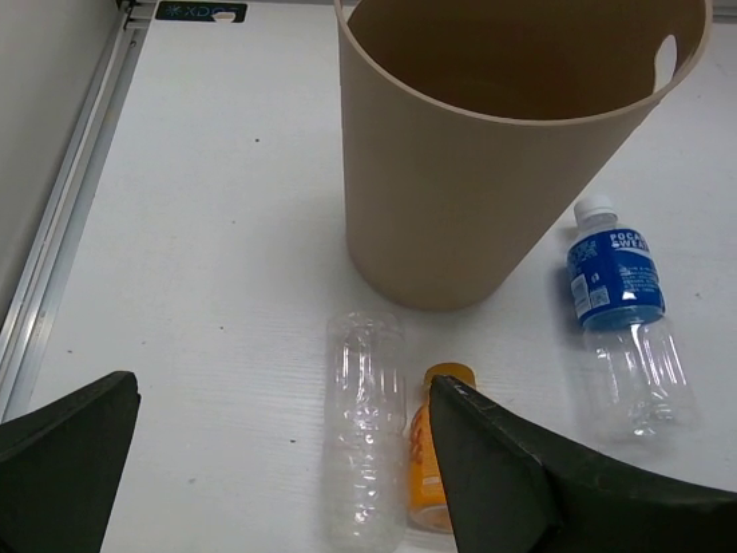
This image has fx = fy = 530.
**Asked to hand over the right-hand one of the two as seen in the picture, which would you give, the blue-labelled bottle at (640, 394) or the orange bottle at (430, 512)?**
the blue-labelled bottle

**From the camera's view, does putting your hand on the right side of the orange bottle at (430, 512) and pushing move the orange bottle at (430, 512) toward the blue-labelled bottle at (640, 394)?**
no

